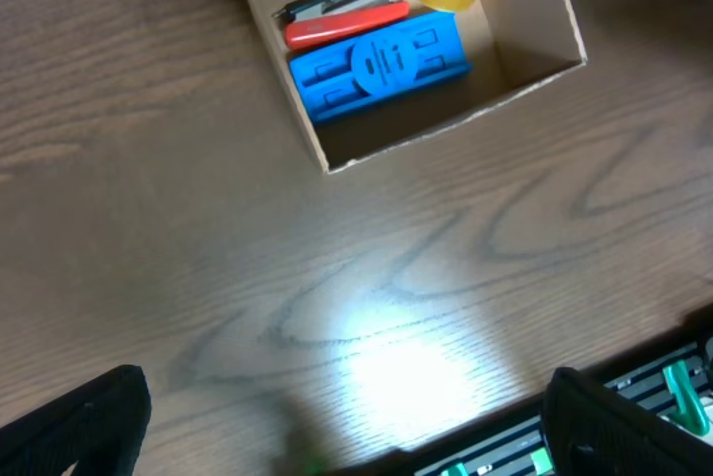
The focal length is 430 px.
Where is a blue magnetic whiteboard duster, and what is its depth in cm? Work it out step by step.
Location: (399, 59)
Endpoints: (369, 33), (390, 96)
Size in pixels = √((390 - 369)² + (96 - 33)²) = 66 px
Actual size ≈ 5.1 cm
Distance from the camera = focal length · actual size / size in pixels = 430 · 5.1 / 66 = 33.2 cm
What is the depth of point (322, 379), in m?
0.40
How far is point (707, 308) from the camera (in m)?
0.43
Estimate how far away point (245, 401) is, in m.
0.40
